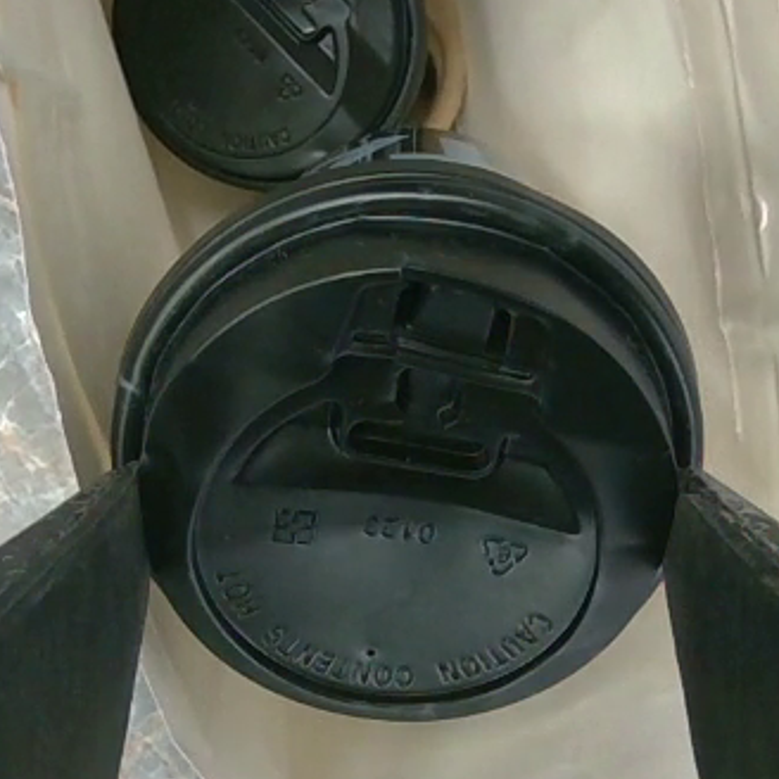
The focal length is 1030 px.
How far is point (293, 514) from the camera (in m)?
0.14
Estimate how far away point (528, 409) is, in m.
0.14
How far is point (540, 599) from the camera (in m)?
0.15
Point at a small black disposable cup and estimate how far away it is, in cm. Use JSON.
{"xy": [407, 426], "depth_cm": 13.9}
